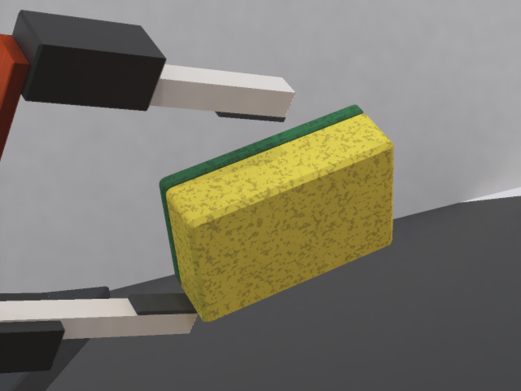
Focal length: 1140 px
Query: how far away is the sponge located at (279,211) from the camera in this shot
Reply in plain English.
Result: It's about 0.45m away.
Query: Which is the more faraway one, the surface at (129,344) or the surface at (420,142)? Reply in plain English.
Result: The surface at (420,142) is further away.
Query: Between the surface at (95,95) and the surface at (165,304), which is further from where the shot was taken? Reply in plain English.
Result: The surface at (165,304), by depth.
